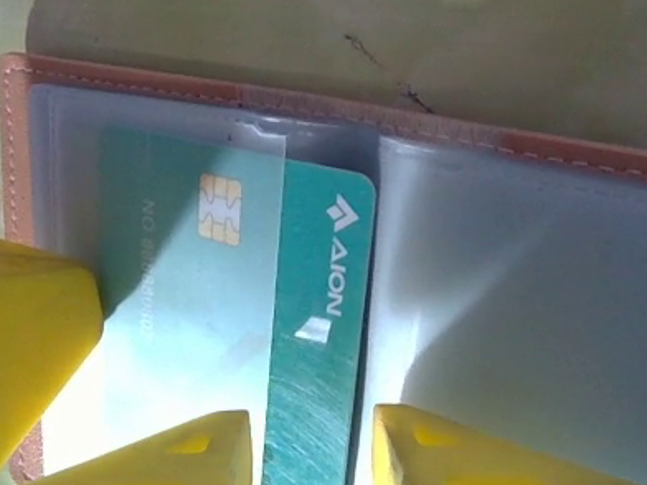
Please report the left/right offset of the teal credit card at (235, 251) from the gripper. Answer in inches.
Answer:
0.5 in left
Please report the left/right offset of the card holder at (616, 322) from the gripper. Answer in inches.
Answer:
1.6 in right
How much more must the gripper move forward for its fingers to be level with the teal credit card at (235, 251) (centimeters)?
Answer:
2.4 cm
